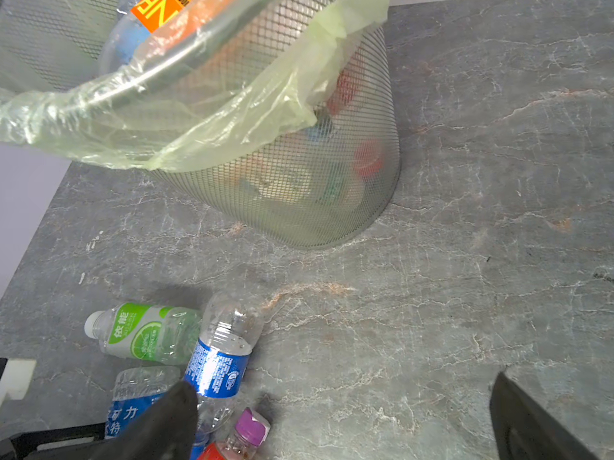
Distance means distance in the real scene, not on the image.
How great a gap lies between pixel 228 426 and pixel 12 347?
414mm

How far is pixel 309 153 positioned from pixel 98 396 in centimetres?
43.1

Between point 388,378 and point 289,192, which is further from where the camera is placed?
point 388,378

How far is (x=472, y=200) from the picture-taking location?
339mm

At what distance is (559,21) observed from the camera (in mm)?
359

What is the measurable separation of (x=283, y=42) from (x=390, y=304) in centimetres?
27.1

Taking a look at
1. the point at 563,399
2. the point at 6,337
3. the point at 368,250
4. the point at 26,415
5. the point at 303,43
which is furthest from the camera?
the point at 6,337

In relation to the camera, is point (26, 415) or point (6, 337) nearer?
point (26, 415)

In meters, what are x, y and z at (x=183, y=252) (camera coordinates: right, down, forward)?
(-0.169, 0.028, 0.482)

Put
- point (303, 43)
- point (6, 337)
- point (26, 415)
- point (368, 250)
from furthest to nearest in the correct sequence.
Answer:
point (6, 337)
point (26, 415)
point (368, 250)
point (303, 43)

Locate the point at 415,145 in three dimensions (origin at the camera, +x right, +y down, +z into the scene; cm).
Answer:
(13.6, -9.8, 38.6)

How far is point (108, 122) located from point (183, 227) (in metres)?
0.366

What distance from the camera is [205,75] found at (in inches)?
5.47

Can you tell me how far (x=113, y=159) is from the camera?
18.1 centimetres

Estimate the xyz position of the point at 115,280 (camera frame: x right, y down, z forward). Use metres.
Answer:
(-0.276, 0.068, 0.518)

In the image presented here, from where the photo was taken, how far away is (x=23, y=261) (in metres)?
0.623

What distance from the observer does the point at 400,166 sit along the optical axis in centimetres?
38.3

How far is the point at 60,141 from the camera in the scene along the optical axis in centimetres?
15.9

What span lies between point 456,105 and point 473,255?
181 millimetres

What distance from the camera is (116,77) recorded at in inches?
5.25

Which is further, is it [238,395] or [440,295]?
[238,395]

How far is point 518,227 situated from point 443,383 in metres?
0.164

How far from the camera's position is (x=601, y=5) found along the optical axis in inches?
13.49
